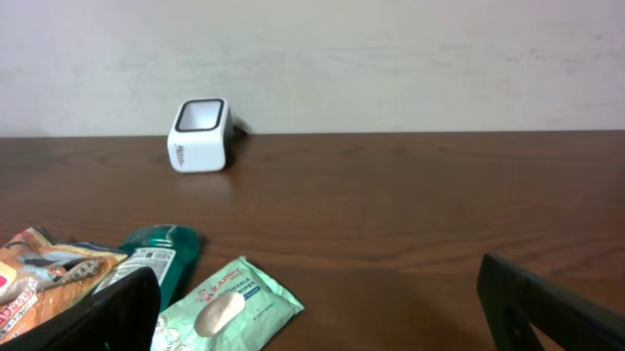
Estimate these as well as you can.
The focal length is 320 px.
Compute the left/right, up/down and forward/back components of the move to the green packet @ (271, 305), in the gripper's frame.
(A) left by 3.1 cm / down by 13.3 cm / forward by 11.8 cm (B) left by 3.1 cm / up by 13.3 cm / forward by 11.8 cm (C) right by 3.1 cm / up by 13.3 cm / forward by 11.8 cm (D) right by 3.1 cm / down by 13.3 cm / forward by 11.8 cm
(A)
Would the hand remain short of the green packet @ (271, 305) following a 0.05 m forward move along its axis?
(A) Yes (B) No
(A)
